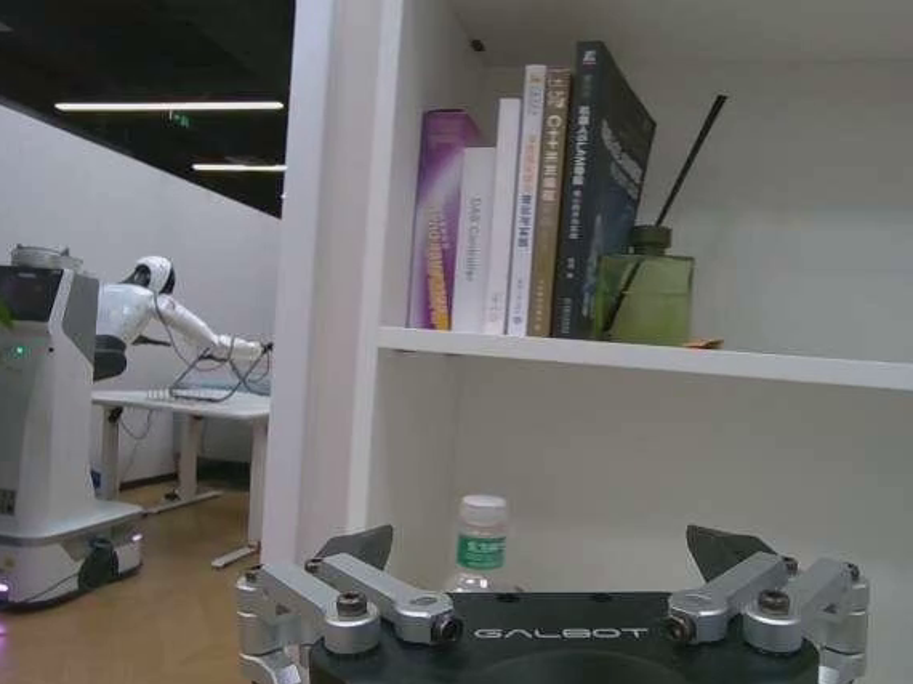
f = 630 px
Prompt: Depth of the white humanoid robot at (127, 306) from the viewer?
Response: By my estimate, the white humanoid robot at (127, 306) is 2.670 m from the camera.

